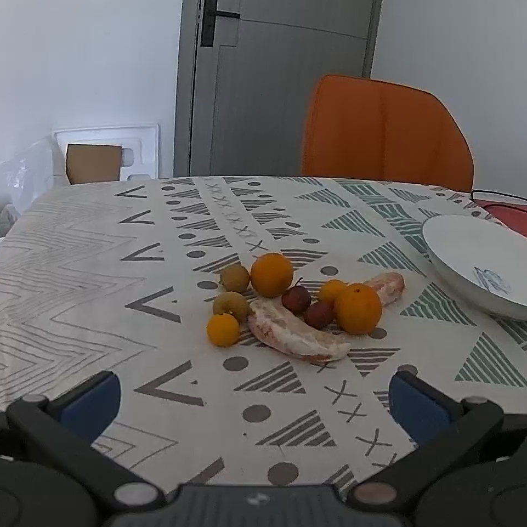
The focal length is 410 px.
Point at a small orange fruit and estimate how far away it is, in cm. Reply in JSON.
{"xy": [356, 306], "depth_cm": 31.9}
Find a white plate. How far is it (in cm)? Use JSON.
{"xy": [490, 264], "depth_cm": 45.1}
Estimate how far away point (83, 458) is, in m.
0.07
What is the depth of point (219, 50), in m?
1.51
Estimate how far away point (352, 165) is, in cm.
86.9
